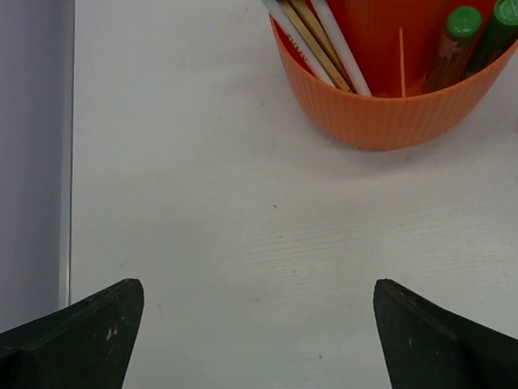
[INFO] the orange tub at (399,120) side relative to gripper (left/right): Right.
[INFO] fingertips to the orange tub at (399,120) along approach axis: 11.3 centimetres.
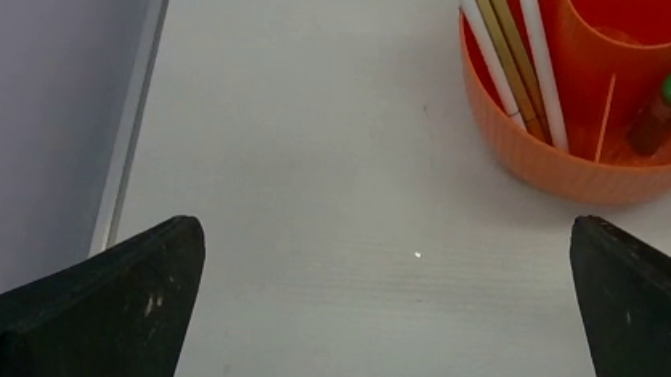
[INFO] the orange divided tub at (581,175) side relative to gripper (left/right): Right.
[INFO] fingertips to the orange divided tub at (581,175) along approach axis: 8.0 centimetres.
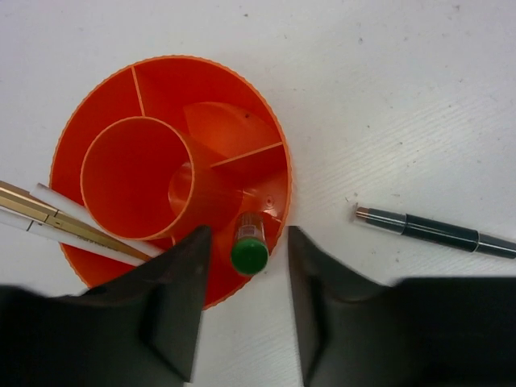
[INFO] the dark pencil side relative to gripper (left/right): Right.
[INFO] fingertips to the orange tub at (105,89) along approach axis: 8.8 centimetres.
